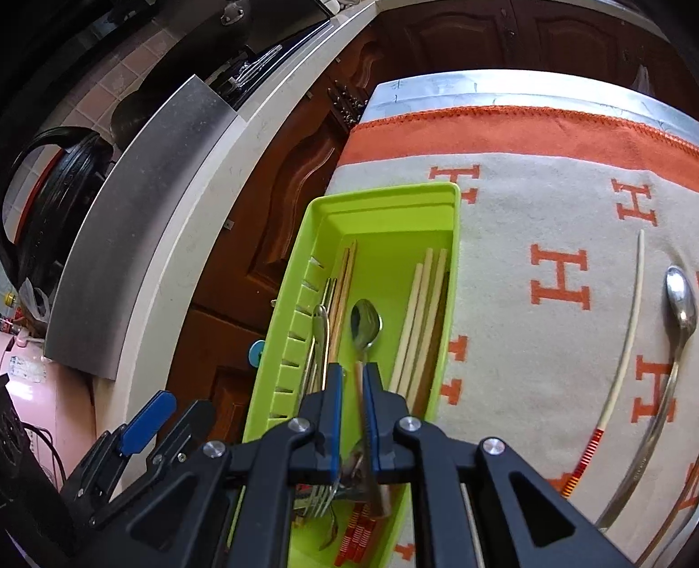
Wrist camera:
What's the distance between pixel (462, 110) and pixel (209, 470)? [metres] Round it. Digits only.

0.35

From the camera, how far is pixel (221, 325)? [metres] Round it. Digits only.

0.28

What depth does the camera see pixel (145, 227) at? [metres] Round it. Digits only.

0.22

What is the depth value of pixel (462, 110)? [metres] Round it. Digits only.

0.24

closer one? pixel (180, 141) / pixel (353, 371)

pixel (353, 371)

